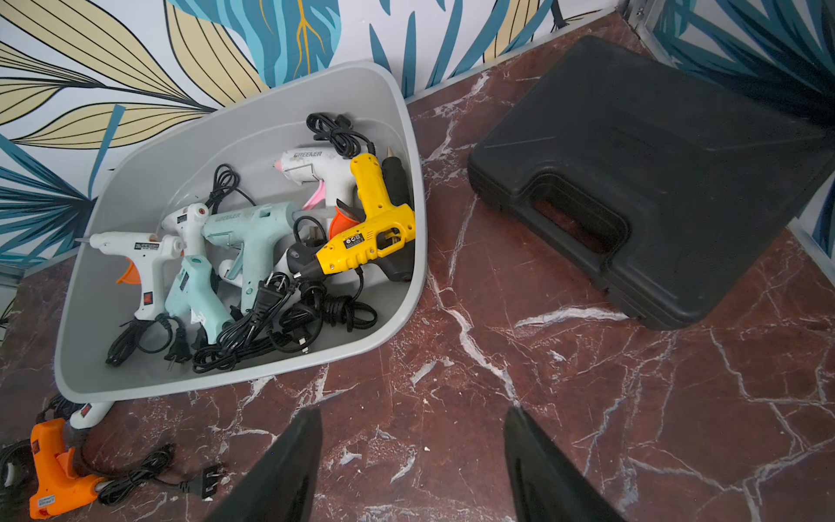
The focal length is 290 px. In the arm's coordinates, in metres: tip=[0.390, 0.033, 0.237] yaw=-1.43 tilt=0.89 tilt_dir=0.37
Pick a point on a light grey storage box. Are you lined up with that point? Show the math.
Light grey storage box: pixel (407, 136)
Going straight down, the gripper lands at: (471, 400)
Offset right in the picture ≈ -0.038 m
Offset up in the picture ≈ 0.232 m
Picture right, in the arm's axes = (cos(yaw), sin(yaw)) = (cos(-1.43), sin(-1.43)) = (0.140, -0.990)
Picture up, in the arm's axes = (-sin(yaw), cos(yaw)) = (0.990, 0.140)
Move = offset right · picture right + offset up · picture up = -0.038 · (0.140, -0.990) + 0.232 · (0.990, 0.140) = (0.224, 0.070) m
Goal = tip + move = (0.390, 0.033) + (0.224, 0.070) = (0.614, 0.103) m
Length of the move = √(0.224² + 0.070²) = 0.235 m
Lined up (within 0.02 m)? 0.235 ≥ 0.02, so no
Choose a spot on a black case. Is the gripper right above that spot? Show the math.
Black case: pixel (632, 171)
Going straight down, the gripper lands at: (471, 400)
Offset right in the picture ≈ 0.157 m
Offset up in the picture ≈ 0.172 m
Picture right, in the arm's axes = (cos(yaw), sin(yaw)) = (cos(-1.43), sin(-1.43)) = (0.140, -0.990)
Picture up, in the arm's axes = (-sin(yaw), cos(yaw)) = (0.990, 0.140)
Move = offset right · picture right + offset up · picture up = 0.157 · (0.140, -0.990) + 0.172 · (0.990, 0.140) = (0.192, -0.131) m
Goal = tip + move = (0.390, 0.033) + (0.192, -0.131) = (0.582, -0.098) m
Length of the move = √(0.192² + (-0.131)²) = 0.232 m
Lined up (within 0.02 m)? 0.232 ≥ 0.02, so no
